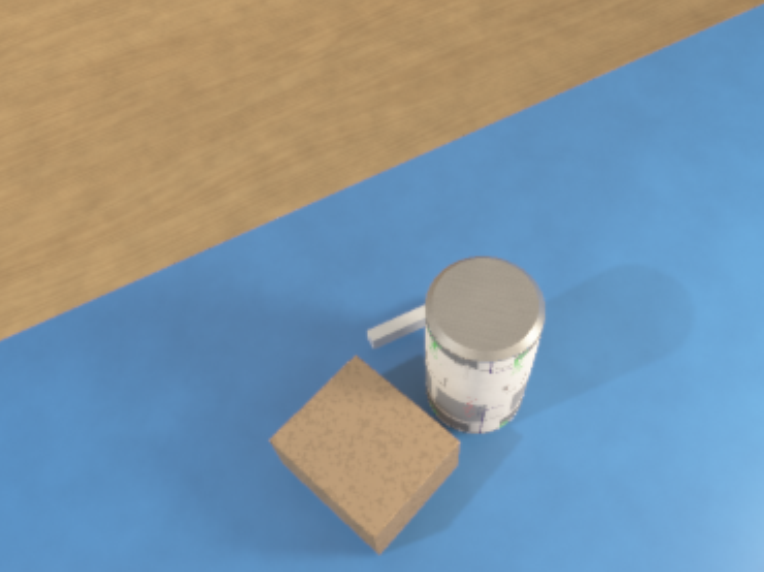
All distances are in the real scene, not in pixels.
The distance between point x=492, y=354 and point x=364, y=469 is 0.11 meters.
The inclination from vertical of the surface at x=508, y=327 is 90 deg.
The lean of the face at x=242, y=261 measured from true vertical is 90 deg.
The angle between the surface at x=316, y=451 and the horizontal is 0 deg.
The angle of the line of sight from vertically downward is 31 deg.
